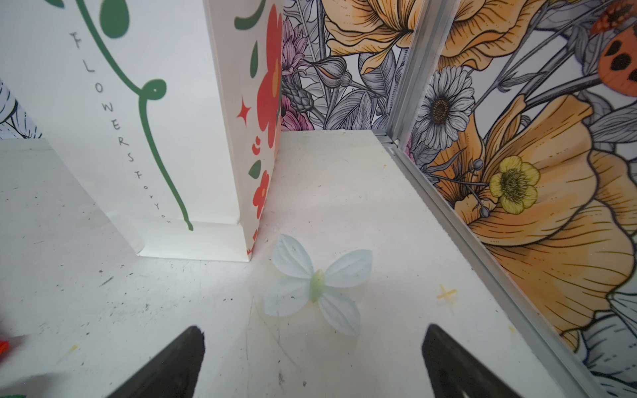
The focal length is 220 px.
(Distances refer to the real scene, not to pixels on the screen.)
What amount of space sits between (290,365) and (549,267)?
0.293 meters

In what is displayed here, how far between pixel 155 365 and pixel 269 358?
11.5 cm

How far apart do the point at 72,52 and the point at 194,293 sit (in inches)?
6.55

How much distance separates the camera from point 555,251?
0.785ft

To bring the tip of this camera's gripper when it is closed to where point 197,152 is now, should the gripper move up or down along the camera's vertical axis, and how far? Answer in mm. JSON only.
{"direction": "up", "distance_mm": 85}

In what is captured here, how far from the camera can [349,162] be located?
0.355 meters

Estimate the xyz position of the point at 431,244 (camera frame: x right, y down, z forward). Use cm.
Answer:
(13.5, 3.6, 25.3)

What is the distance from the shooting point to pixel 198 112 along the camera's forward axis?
0.410 feet

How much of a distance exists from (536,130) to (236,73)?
1.034ft

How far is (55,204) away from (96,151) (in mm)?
201

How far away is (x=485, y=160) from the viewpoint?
0.307 m

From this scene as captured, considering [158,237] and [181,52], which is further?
[158,237]

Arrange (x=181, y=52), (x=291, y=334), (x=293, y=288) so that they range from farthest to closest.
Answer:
(x=293, y=288), (x=291, y=334), (x=181, y=52)

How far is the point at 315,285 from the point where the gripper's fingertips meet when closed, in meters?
0.117

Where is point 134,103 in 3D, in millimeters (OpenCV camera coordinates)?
(-97, -55, 122)

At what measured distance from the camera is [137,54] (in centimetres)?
10.7

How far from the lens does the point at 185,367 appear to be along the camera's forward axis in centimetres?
7.9

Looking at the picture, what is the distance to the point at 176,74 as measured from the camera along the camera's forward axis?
0.371 feet

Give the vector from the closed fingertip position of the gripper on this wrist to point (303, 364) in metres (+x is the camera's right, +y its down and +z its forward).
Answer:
(-0.005, 0.057, 0.072)

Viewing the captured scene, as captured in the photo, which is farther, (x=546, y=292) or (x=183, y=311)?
(x=546, y=292)

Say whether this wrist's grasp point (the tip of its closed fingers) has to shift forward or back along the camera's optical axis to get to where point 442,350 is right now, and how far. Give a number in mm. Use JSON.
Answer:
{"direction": "back", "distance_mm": 18}

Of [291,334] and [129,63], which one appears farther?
[291,334]

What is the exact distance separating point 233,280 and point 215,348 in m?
0.054

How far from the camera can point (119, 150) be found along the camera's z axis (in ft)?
0.456

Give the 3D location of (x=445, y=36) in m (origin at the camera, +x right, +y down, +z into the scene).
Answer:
(0.210, -0.257, 0.351)

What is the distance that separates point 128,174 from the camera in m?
0.151

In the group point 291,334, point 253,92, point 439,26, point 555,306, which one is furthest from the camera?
point 439,26
